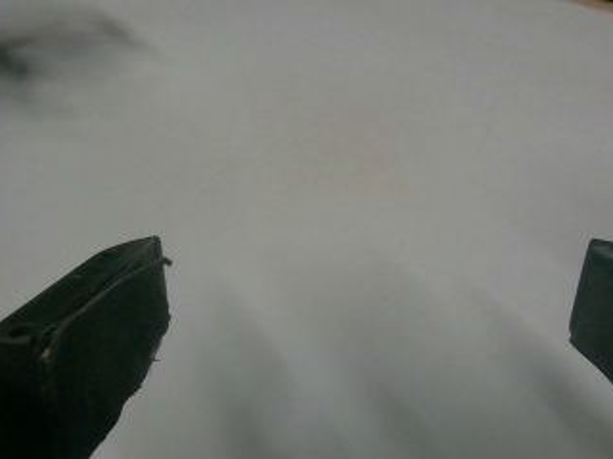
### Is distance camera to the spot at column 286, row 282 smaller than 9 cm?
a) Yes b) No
b) No

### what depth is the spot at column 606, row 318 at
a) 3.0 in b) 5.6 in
a) 3.0 in

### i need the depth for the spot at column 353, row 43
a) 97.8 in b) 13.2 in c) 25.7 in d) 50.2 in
b) 13.2 in

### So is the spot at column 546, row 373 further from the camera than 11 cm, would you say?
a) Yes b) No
a) Yes

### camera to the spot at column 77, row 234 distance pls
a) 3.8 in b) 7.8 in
b) 7.8 in

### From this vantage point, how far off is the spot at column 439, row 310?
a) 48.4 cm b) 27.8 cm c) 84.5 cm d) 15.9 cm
d) 15.9 cm

